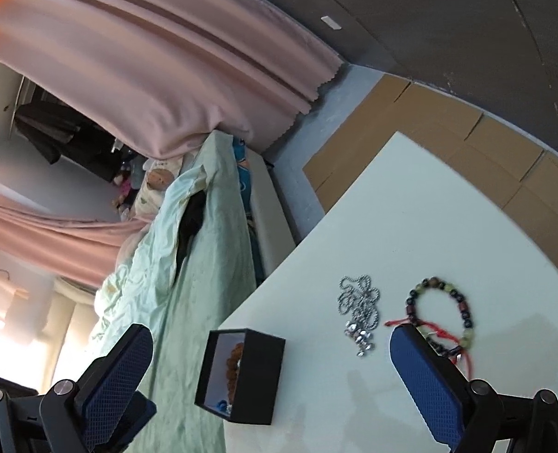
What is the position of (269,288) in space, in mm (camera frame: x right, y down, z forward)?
(-13, 89, 404)

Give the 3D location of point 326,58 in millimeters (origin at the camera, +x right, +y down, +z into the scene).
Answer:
(270, -953, 1395)

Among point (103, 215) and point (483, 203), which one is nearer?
point (483, 203)

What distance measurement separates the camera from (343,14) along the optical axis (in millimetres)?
830

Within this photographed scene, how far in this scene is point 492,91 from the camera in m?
0.52

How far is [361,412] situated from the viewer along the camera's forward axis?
0.654ft

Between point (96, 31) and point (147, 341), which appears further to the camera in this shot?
point (96, 31)

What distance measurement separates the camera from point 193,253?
81.0cm

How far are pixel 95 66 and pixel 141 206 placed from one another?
1024 mm

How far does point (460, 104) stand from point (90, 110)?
172.1cm

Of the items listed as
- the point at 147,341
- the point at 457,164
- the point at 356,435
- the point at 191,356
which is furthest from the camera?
the point at 457,164

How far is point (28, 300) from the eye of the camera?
5.393ft

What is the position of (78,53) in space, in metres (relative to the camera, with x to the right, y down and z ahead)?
(-1.066, -0.971, 1.050)

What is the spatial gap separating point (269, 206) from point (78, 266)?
5.947 feet

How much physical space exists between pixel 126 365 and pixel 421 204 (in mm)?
262

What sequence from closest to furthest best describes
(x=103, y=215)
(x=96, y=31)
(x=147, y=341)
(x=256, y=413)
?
(x=147, y=341)
(x=256, y=413)
(x=96, y=31)
(x=103, y=215)

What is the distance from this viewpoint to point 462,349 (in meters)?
0.16

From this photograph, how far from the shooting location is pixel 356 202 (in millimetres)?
330

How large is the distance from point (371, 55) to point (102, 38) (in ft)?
4.54

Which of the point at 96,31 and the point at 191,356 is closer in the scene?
the point at 191,356

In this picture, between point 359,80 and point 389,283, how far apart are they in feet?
4.60

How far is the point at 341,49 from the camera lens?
132.6cm

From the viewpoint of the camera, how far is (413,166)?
0.27 metres
